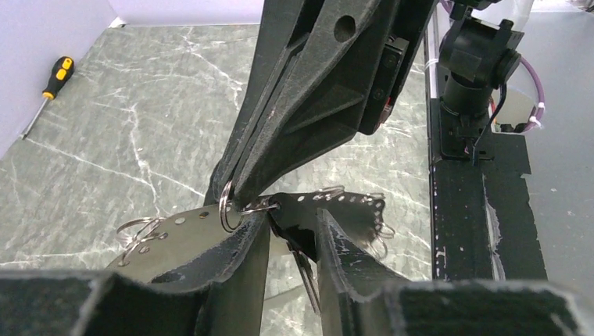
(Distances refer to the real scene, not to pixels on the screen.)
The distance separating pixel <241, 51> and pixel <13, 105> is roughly 419 millimetres.
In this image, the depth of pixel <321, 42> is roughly 126 millimetres.
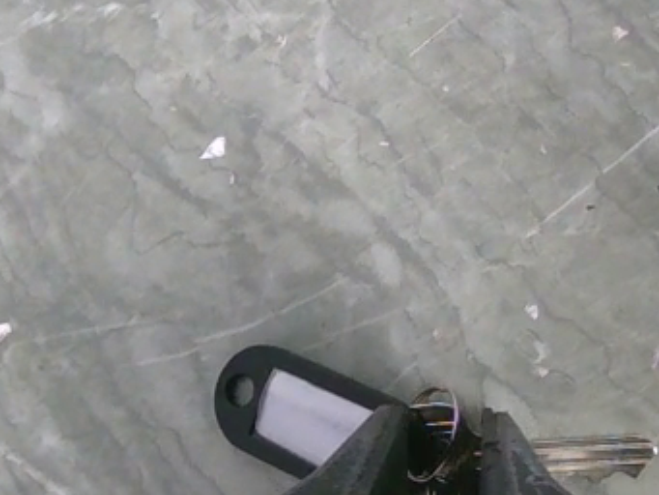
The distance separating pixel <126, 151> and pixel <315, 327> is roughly 64 millimetres.
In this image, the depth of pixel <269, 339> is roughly 176 millimetres.
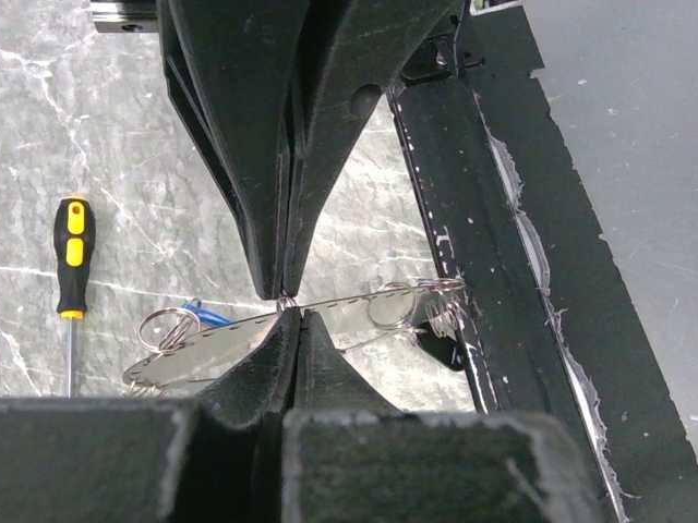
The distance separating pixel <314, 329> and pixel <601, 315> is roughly 277 millimetres.
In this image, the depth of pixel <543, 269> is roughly 342 millimetres.
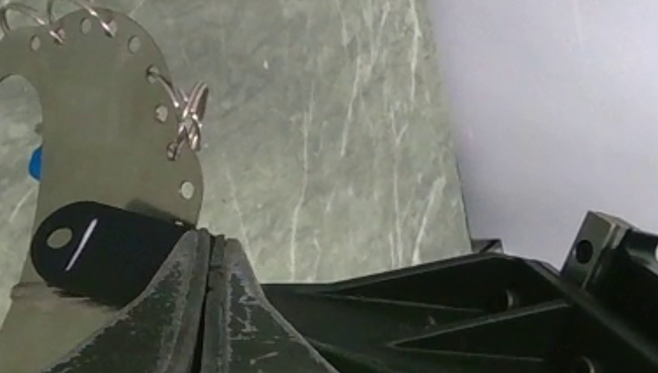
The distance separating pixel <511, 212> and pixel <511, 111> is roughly 99 millimetres.
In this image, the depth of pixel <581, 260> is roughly 196 millimetres.
